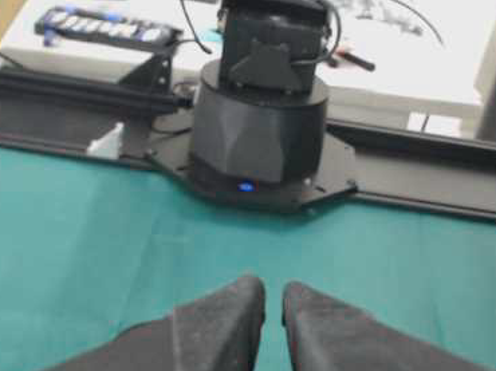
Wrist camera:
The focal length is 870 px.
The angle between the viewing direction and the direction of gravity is 63°.
